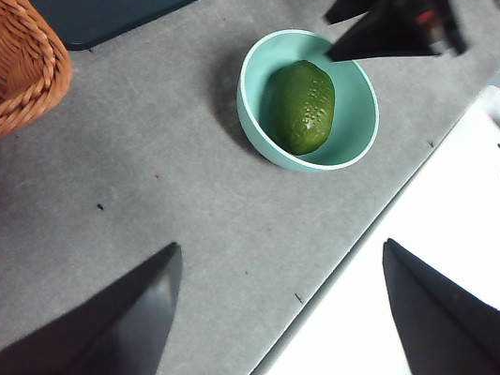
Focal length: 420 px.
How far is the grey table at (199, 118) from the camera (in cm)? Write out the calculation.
Physical size ~ 25.9 cm
Edge pixels: (107, 42), (352, 244)
Apparent size = sqrt((352 - 107)**2 + (244 - 42)**2) = 318 px
Distance from the camera = focal length * physical size / apparent size = 420 * 25.9 / 318 = 34.2 cm
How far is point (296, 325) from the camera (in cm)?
32.1
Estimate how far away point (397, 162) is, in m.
0.419
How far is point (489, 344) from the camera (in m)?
0.071
